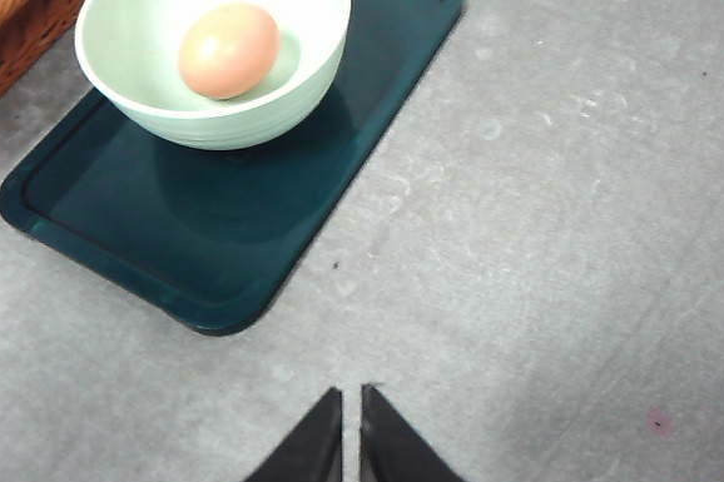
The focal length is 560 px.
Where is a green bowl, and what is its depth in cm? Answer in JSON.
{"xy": [137, 13], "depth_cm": 29.7}
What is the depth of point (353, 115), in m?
0.32
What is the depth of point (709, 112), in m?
0.31
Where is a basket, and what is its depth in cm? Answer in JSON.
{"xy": [15, 13], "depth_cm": 29.9}
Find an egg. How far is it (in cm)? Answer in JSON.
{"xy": [229, 48], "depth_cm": 28.9}
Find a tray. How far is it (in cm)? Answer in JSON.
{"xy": [202, 232], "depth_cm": 28.8}
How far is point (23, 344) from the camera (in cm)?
26.9
